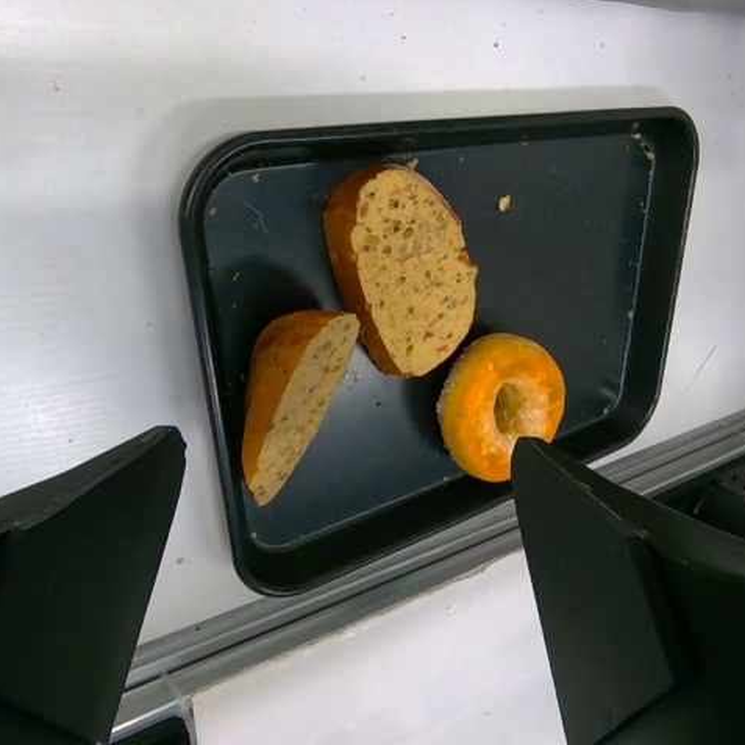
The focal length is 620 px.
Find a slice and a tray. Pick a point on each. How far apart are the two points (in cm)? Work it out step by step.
Slice: pixel (405, 275), depth ≈ 30.6 cm
Tray: pixel (578, 261), depth ≈ 40.4 cm
Offset across the image ≈ 12.3 cm
Depth offset = 40.4 - 30.6 = 9.8 cm
Total distance = √(offset across the image² + depth offset²) = √(12.3² + 9.8²) = 15.7 cm
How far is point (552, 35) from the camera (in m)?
0.332
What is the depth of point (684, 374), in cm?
52.5
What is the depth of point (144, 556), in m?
0.124
